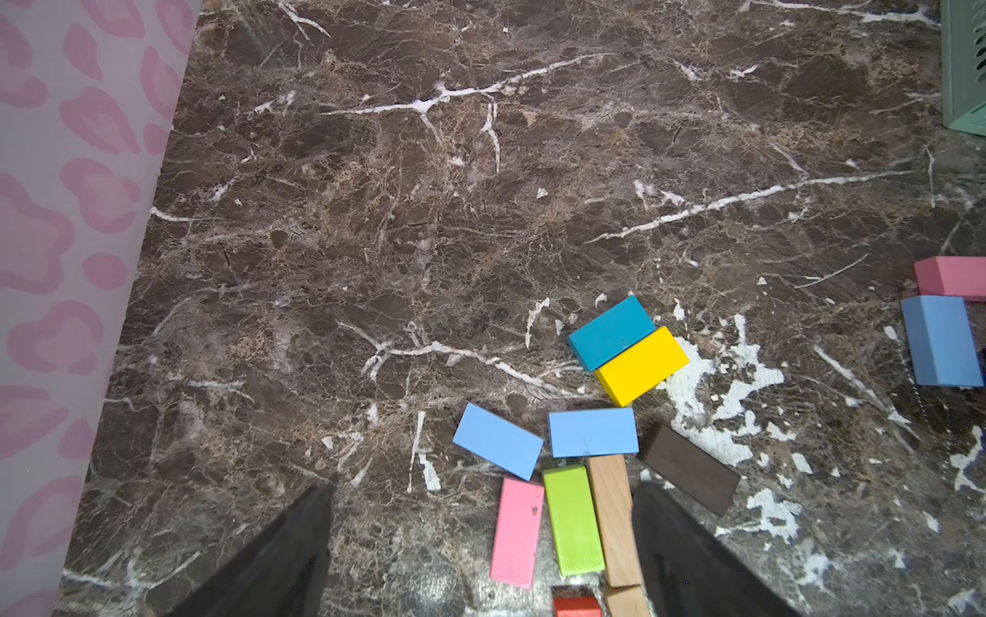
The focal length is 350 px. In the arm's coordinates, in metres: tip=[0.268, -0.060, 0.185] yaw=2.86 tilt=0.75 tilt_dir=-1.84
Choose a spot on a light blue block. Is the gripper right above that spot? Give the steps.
Light blue block: at (488, 435)
Going straight down, the gripper lands at: (485, 447)
Error right in the image ≈ 0.002 m
Error up in the image ≈ 0.008 m
Image right, in the arm's axes = (cos(yaw), sin(yaw)) = (cos(2.86), sin(2.86)) = (-0.961, 0.278)
Image up, in the arm's axes = (-sin(yaw), cos(yaw)) = (-0.278, -0.961)
Move = error right × image right + error up × image up = 0.002 × (-0.961, 0.278) + 0.008 × (-0.278, -0.961) = (-0.004, -0.007) m
Goal = tip + move = (0.268, -0.060) + (-0.004, -0.007) = (0.264, -0.067) m
Distance to move = √((-0.004)² + (-0.007)²) = 0.008 m
Lined up (within 0.02 m)? 0.008 < 0.02, so yes
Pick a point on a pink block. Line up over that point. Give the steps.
Pink block: at (522, 497)
Going straight down, the gripper lands at: (485, 447)
Error right in the image ≈ 0.025 m
Error up in the image ≈ -0.030 m
Image right, in the arm's axes = (cos(yaw), sin(yaw)) = (cos(2.86), sin(2.86)) = (-0.961, 0.278)
Image up, in the arm's axes = (-sin(yaw), cos(yaw)) = (-0.278, -0.961)
Move = error right × image right + error up × image up = 0.025 × (-0.961, 0.278) + (-0.030) × (-0.278, -0.961) = (-0.016, 0.036) m
Goal = tip + move = (0.268, -0.060) + (-0.016, 0.036) = (0.252, -0.024) m
Distance to move = √((-0.016)² + 0.036²) = 0.039 m
Already lined up (within 0.02 m)? 0.039 ≥ 0.02, so no
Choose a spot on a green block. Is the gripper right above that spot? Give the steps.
Green block: at (566, 481)
Going straight down, the gripper lands at: (485, 447)
Error right in the image ≈ 0.057 m
Error up in the image ≈ -0.020 m
Image right, in the arm's axes = (cos(yaw), sin(yaw)) = (cos(2.86), sin(2.86)) = (-0.961, 0.278)
Image up, in the arm's axes = (-sin(yaw), cos(yaw)) = (-0.278, -0.961)
Move = error right × image right + error up × image up = 0.057 × (-0.961, 0.278) + (-0.020) × (-0.278, -0.961) = (-0.049, 0.035) m
Goal = tip + move = (0.268, -0.060) + (-0.049, 0.035) = (0.219, -0.025) m
Distance to move = √((-0.049)² + 0.035²) = 0.060 m
Lined up (within 0.02 m)? 0.060 ≥ 0.02, so no
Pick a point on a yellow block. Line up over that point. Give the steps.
Yellow block: at (648, 363)
Going straight down, the gripper lands at: (485, 447)
Error right in the image ≈ 0.121 m
Error up in the image ≈ 0.056 m
Image right, in the arm's axes = (cos(yaw), sin(yaw)) = (cos(2.86), sin(2.86)) = (-0.961, 0.278)
Image up, in the arm's axes = (-sin(yaw), cos(yaw)) = (-0.278, -0.961)
Move = error right × image right + error up × image up = 0.121 × (-0.961, 0.278) + 0.056 × (-0.278, -0.961) = (-0.132, -0.020) m
Goal = tip + move = (0.268, -0.060) + (-0.132, -0.020) = (0.136, -0.080) m
Distance to move = √((-0.132)² + (-0.020)²) = 0.134 m
Already lined up (within 0.02 m)? 0.134 ≥ 0.02, so no
